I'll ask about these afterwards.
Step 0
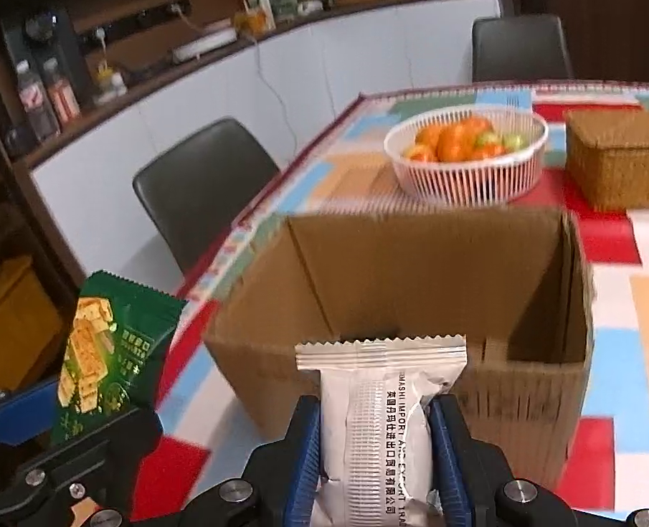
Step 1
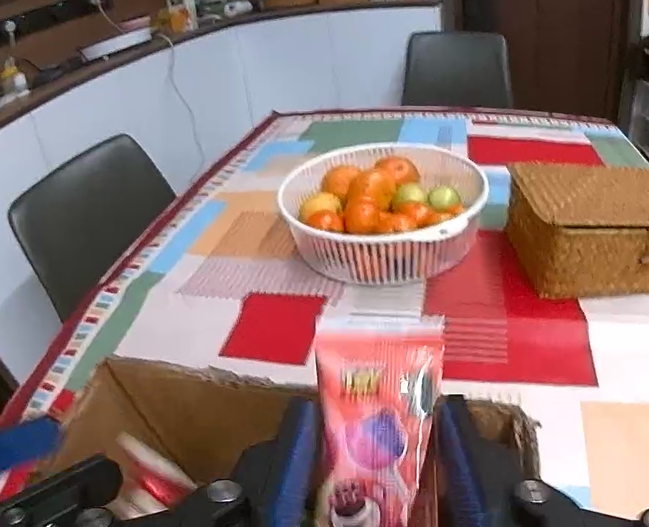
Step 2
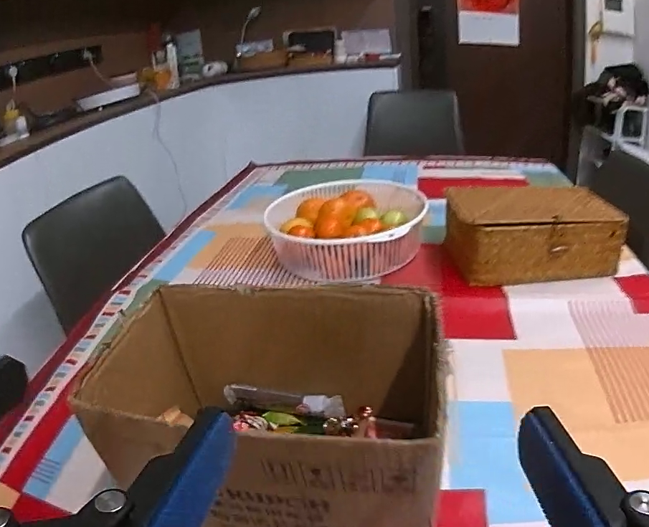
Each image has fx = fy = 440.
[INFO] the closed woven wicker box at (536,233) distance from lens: 21.3 in
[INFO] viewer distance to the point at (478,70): 85.3 in
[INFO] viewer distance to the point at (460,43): 83.3 in
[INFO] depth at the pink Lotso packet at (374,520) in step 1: 3.6 in
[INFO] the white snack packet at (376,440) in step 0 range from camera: 3.7 in
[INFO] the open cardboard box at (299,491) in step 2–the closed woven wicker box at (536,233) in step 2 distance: 18.3 in
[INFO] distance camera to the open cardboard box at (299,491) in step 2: 8.8 in
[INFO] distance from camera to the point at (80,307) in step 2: 33.8 in
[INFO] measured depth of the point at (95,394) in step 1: 8.8 in
